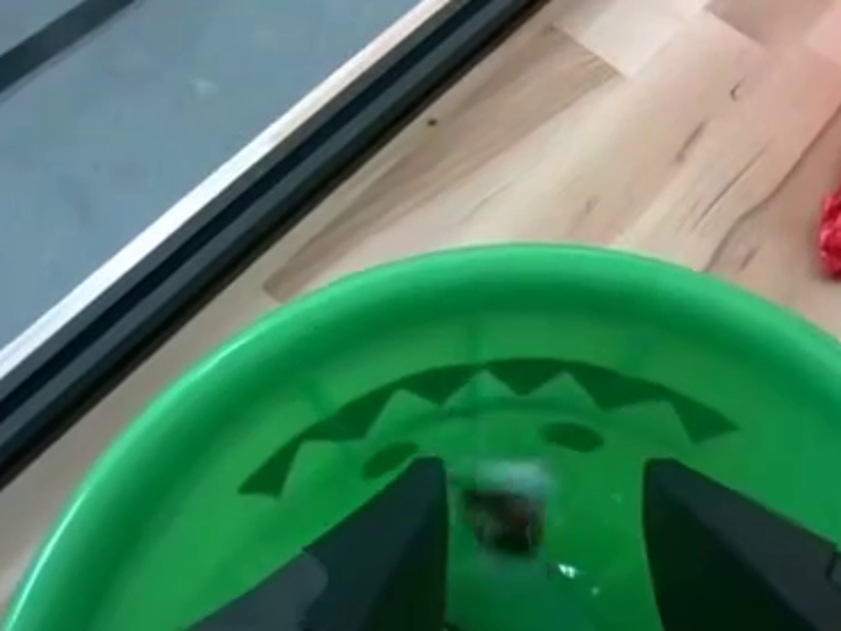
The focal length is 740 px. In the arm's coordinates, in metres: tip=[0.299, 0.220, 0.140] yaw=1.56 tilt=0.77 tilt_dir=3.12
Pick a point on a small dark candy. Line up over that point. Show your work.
Small dark candy: pixel (507, 506)
Spot straight below the gripper: (509, 592)
Gap right in the image: about -0.002 m
Gap up in the image: about 0.020 m
Image right, in the arm's axes = (cos(yaw), sin(yaw)) = (cos(1.56), sin(1.56)) = (0.011, 1.000)
Image up, in the arm's axes = (-sin(yaw), cos(yaw)) = (-1.000, 0.011)
Move = gap right * image right + gap up * image up = -0.002 * (0.011, 1.000) + 0.020 * (-1.000, 0.011) = (-0.020, -0.002) m
Goal = tip + move = (0.299, 0.220) + (-0.020, -0.002) = (0.279, 0.218) m
Length of the move = sqrt((-0.020)^2 + (-0.002)^2) = 0.02010 m
Lined up before the move (within 0.02 m)? 0.02010 >= 0.02, so no
